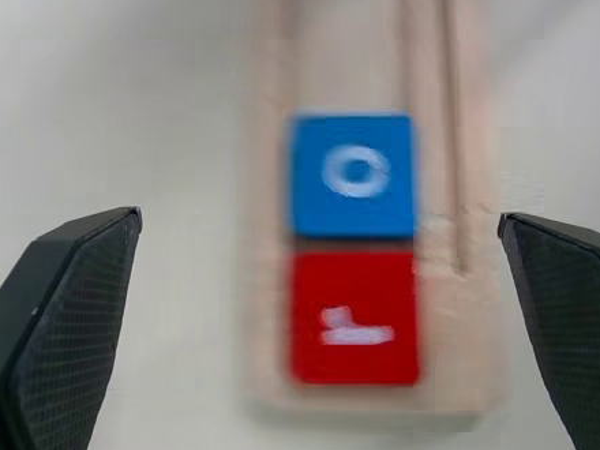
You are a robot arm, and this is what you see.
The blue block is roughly 3.1cm across.
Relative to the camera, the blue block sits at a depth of 13.6cm.
